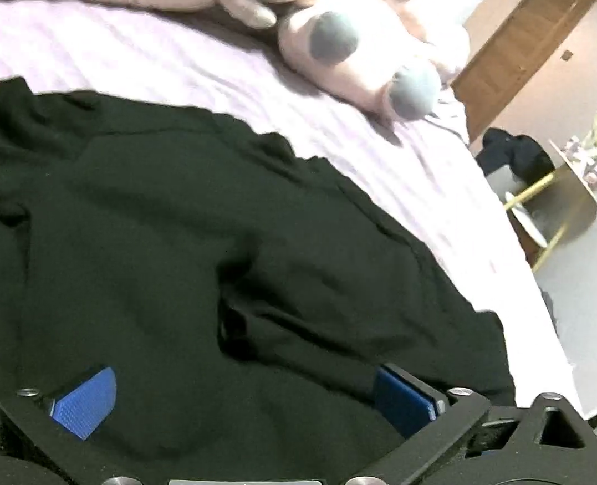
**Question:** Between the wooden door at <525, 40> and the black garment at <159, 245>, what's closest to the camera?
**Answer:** I'd say the black garment.

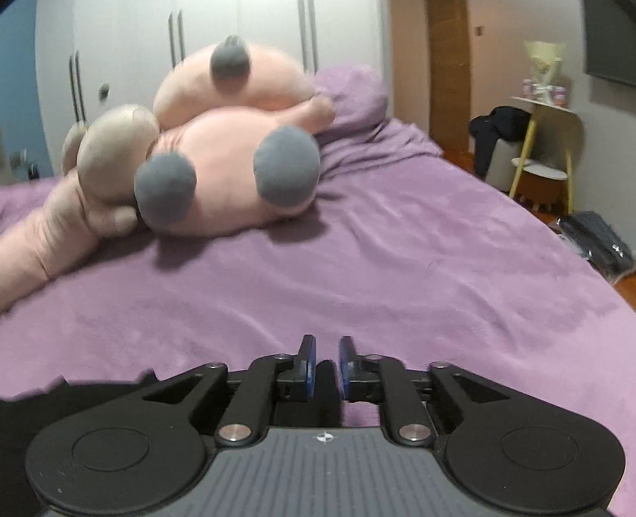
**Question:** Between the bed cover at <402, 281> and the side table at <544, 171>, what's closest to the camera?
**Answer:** I'd say the bed cover.

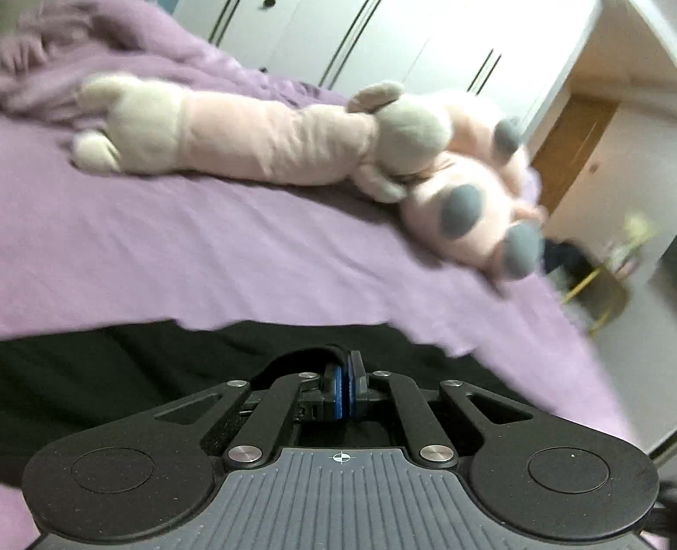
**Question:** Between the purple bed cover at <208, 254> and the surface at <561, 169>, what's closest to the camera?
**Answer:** I'd say the purple bed cover at <208, 254>.

